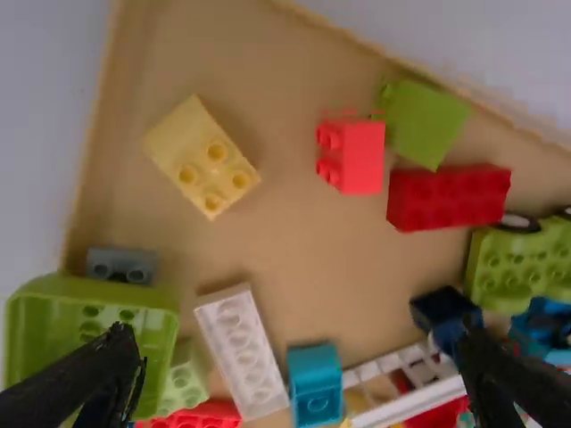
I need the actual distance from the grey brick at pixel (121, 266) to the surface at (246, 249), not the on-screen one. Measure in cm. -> 6.3 centimeters
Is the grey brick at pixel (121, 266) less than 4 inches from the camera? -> no
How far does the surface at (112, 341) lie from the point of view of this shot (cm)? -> 8.3 centimeters
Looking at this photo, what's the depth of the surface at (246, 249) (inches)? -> 7.6 inches
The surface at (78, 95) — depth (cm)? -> 15.3 centimeters
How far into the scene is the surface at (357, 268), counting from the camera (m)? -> 0.215 meters
